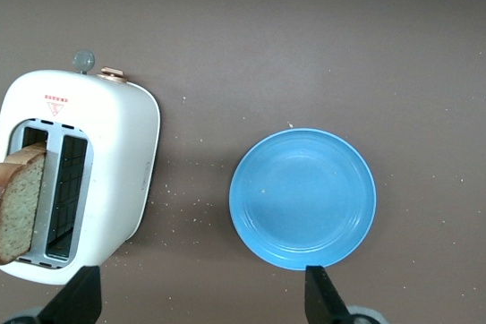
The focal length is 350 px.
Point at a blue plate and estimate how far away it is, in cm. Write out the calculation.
Location: (303, 193)
Endpoints: (229, 199), (375, 199)
Size in the image = 375 − 229 = 146 px
Actual size ≈ 19.8 cm
Depth = focal length × actual size ÷ size in the image = 350 × 19.8 ÷ 146 = 47.5 cm
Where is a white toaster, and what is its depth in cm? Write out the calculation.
Location: (96, 123)
Endpoints: (47, 282), (88, 75)
Size in the image = √((88 − 47)² + (282 − 75)²) = 211 px
Actual size ≈ 21.6 cm
Depth = focal length × actual size ÷ size in the image = 350 × 21.6 ÷ 211 = 35.8 cm
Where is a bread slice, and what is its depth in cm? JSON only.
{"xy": [6, 204], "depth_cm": 29.7}
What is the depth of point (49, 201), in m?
0.352
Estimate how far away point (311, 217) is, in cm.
49.2
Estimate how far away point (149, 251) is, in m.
0.517
